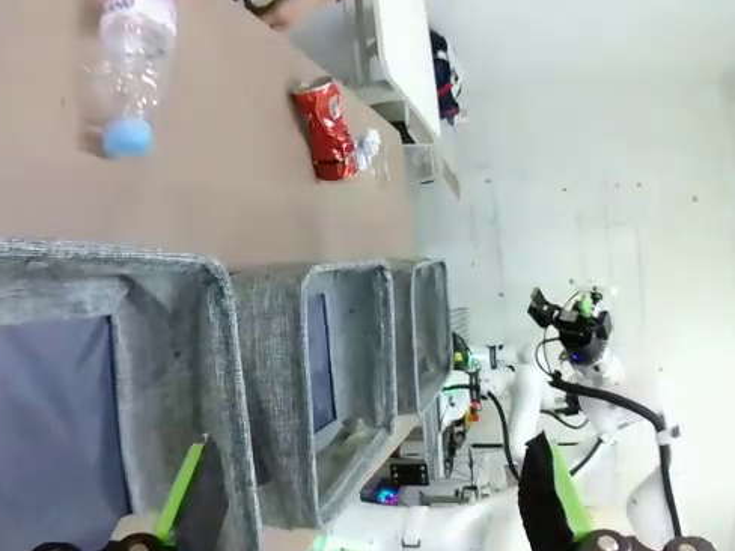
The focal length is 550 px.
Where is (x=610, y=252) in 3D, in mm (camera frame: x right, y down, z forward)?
(1606, -170, 3371)

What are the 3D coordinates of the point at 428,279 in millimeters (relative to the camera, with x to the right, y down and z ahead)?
(113, 6, 1010)

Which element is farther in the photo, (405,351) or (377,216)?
(377,216)

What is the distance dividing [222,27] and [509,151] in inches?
130.79

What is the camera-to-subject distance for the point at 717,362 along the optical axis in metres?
3.120

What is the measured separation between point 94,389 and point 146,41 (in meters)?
0.225

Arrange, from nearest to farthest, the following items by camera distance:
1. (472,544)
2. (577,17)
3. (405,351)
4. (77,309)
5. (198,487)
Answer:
(198,487) → (77,309) → (405,351) → (472,544) → (577,17)

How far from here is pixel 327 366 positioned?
64.5 centimetres

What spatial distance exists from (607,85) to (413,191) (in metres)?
1.560

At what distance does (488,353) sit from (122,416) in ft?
8.323

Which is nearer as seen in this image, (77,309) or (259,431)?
(77,309)

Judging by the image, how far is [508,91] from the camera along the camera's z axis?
352.6cm

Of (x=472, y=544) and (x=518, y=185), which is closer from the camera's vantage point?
(x=472, y=544)

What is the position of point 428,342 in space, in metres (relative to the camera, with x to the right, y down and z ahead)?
(0.116, 0.126, 1.022)

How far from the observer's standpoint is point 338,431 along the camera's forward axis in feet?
2.109

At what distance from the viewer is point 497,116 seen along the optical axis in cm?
356.4

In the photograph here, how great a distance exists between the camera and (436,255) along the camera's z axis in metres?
3.770

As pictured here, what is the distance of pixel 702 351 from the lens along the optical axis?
3156mm

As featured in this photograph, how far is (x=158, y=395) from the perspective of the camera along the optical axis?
1.136ft

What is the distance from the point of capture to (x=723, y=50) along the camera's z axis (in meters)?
2.570

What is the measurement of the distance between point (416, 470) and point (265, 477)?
1.723 meters

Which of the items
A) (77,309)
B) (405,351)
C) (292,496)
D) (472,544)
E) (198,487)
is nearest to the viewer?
(198,487)

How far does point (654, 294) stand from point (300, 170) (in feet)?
10.840
